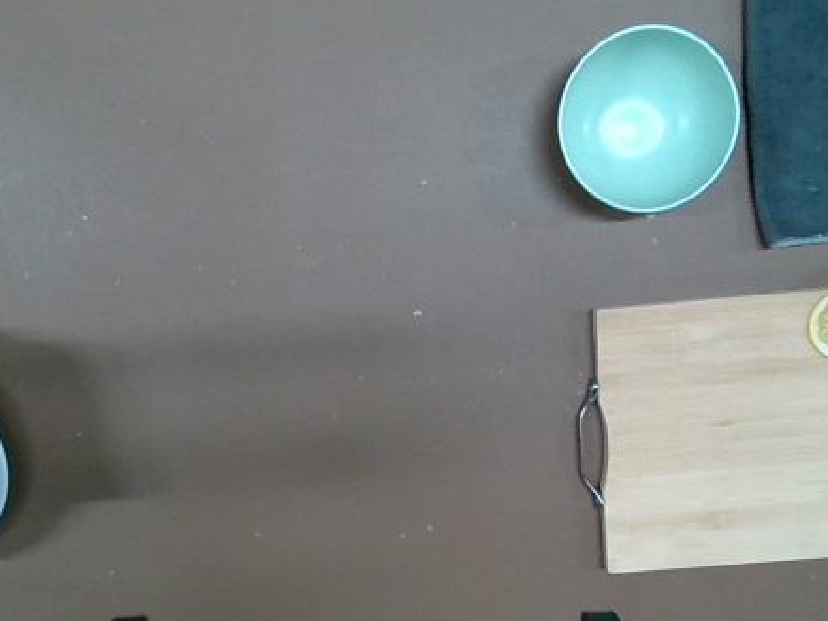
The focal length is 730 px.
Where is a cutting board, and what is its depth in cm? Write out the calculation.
Pixel: (744, 437)
Edge pixels: (787, 292), (806, 558)
Apparent size = √((806 - 787)² + (558 - 292)²) = 267 px
Physical size ≈ 23.8 cm
Distance from the camera = focal length · physical size / apparent size = 730 · 23.8 / 267 = 65.1 cm
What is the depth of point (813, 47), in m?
0.57
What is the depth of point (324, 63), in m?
0.58
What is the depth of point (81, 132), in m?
0.59
